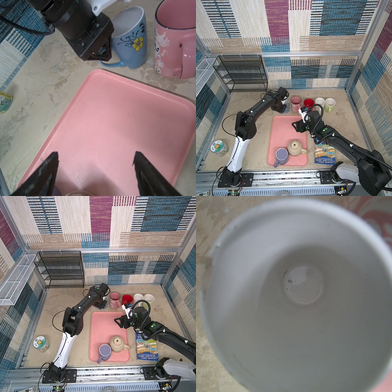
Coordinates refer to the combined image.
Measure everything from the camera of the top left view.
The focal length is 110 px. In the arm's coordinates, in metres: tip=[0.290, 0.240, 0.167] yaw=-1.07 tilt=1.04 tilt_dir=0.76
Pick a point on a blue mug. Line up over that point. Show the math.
Blue mug: at (129, 42)
Where the gripper would land: (125, 161)
Gap right in the image ≈ 0.051 m
Gap up in the image ≈ 0.187 m
Image right, in the arm's axes = (cos(yaw), sin(yaw)) = (cos(-1.07), sin(-1.07)) = (0.480, -0.877)
Image up, in the arm's axes = (-sin(yaw), cos(yaw)) = (0.877, 0.480)
Move = gap right × image right + gap up × image up = 0.051 × (0.480, -0.877) + 0.187 × (0.877, 0.480) = (0.188, 0.045) m
Target = tip + move = (0.290, 0.240) + (0.188, 0.045) = (0.478, 0.285) m
Distance to move = √(0.188² + 0.045²) = 0.193 m
Lined up to begin with (within 0.02 m)? 0.193 ≥ 0.02, so no
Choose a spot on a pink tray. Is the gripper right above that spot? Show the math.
Pink tray: at (111, 110)
Where the gripper would land: (125, 161)
Gap right in the image ≈ -0.020 m
Gap up in the image ≈ 0.102 m
Image right, in the arm's axes = (cos(yaw), sin(yaw)) = (cos(-1.07), sin(-1.07)) = (0.480, -0.877)
Image up, in the arm's axes = (-sin(yaw), cos(yaw)) = (0.877, 0.480)
Move = gap right × image right + gap up × image up = -0.020 × (0.480, -0.877) + 0.102 × (0.877, 0.480) = (0.080, 0.067) m
Target = tip + move = (0.290, 0.240) + (0.080, 0.067) = (0.370, 0.307) m
Distance to move = √(0.080² + 0.067²) = 0.104 m
Lined up (within 0.02 m)? 0.104 ≥ 0.02, so no
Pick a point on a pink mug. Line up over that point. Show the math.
Pink mug: at (187, 34)
Where the gripper would land: (125, 161)
Gap right in the image ≈ 0.121 m
Gap up in the image ≈ 0.136 m
Image right, in the arm's axes = (cos(yaw), sin(yaw)) = (cos(-1.07), sin(-1.07)) = (0.480, -0.877)
Image up, in the arm's axes = (-sin(yaw), cos(yaw)) = (0.877, 0.480)
Move = gap right × image right + gap up × image up = 0.121 × (0.480, -0.877) + 0.136 × (0.877, 0.480) = (0.177, -0.041) m
Target = tip + move = (0.290, 0.240) + (0.177, -0.041) = (0.467, 0.199) m
Distance to move = √(0.177² + (-0.041)²) = 0.182 m
Lined up to begin with (within 0.02 m)? 0.182 ≥ 0.02, so no
